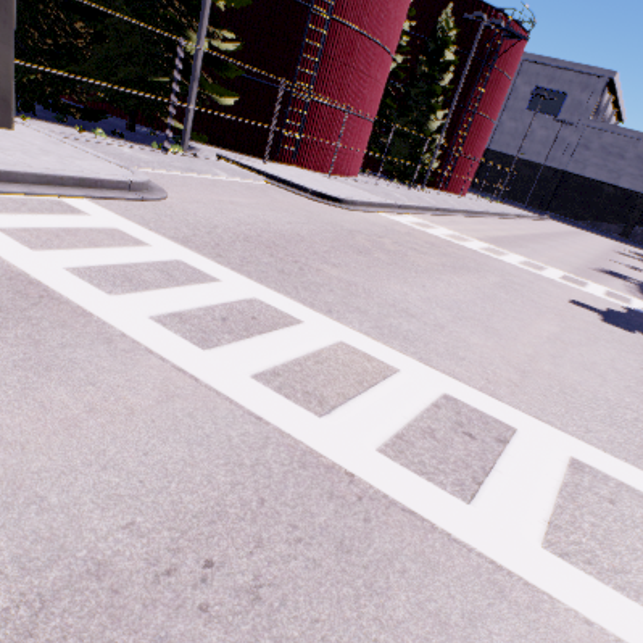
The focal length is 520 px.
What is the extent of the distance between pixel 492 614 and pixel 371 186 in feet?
89.8

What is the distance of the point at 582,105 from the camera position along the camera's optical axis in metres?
66.5

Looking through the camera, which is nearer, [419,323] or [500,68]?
[419,323]

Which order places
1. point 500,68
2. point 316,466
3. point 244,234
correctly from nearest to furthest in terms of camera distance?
point 316,466
point 244,234
point 500,68

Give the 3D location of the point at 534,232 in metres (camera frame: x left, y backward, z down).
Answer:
(-12.98, -33.37, -5.19)

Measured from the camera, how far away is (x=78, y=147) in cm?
1216

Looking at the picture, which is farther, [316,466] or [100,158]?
[100,158]

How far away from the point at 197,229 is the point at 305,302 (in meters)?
3.21

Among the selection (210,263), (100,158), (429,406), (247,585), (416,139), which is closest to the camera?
(247,585)

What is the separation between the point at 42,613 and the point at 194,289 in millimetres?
4809

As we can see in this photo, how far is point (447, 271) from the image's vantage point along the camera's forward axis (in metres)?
12.8

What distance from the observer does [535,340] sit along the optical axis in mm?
9154

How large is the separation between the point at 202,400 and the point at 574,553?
3.09m

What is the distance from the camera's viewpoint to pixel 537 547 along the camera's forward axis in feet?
11.9

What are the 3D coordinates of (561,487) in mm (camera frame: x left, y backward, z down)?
(-2156, -4575, 1510)

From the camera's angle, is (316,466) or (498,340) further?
(498,340)

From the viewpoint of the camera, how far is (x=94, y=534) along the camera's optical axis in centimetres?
259

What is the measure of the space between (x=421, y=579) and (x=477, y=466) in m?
1.70

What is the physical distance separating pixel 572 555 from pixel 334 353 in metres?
3.15

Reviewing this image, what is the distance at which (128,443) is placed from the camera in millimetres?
3381

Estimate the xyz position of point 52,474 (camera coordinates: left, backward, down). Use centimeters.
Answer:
(161, -291, 92)

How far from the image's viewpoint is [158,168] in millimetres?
14400

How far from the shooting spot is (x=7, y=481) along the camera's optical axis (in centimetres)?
277
